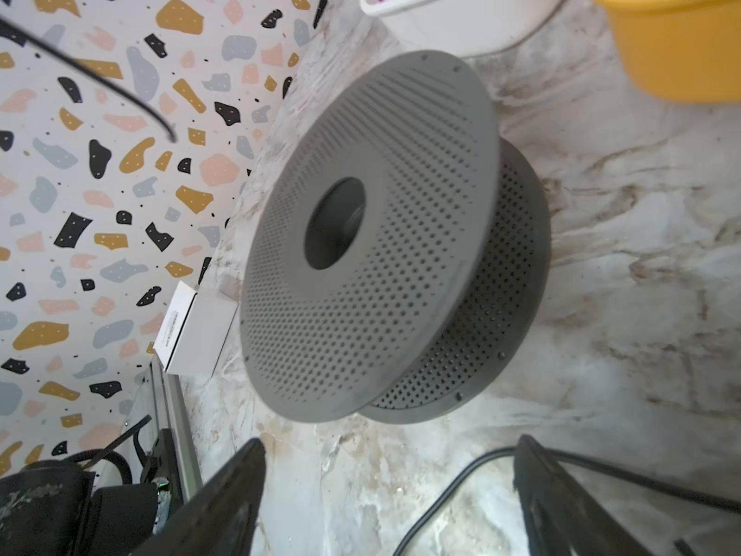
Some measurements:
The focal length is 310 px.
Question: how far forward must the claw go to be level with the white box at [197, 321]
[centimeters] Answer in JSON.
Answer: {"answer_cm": 24.4}

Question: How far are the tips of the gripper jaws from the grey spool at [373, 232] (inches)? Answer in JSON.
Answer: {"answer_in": 3.4}

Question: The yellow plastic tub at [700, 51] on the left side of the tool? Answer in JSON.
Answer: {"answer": false}

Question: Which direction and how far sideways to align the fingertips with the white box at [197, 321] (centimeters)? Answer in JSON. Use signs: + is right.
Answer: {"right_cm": -21.9}

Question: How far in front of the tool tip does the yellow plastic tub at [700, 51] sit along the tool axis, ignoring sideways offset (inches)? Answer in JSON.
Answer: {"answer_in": 2.7}

